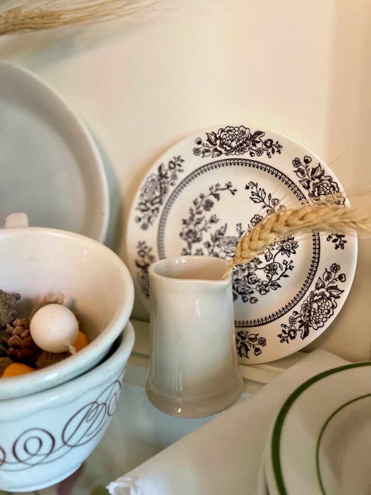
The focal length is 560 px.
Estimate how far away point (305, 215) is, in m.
0.304
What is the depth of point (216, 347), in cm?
33.3
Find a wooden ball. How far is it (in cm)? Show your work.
Location: (54, 328)
Opposite edges: (39, 309), (70, 349)
Size in pixels = √((70 - 39)² + (349 - 309)²) = 51 px
Actual size ≈ 2.9 cm
Depth = focal length × actual size / size in pixels = 560 × 2.9 / 51 = 31.8 cm
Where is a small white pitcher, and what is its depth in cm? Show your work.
Location: (192, 337)
Opposite edges: (188, 255), (196, 416)
Size in pixels = √((196 - 188)² + (416 - 255)²) = 161 px
Actual size ≈ 9.6 cm
Depth = focal length × actual size / size in pixels = 560 × 9.6 / 161 = 33.4 cm
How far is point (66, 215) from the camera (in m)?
0.427
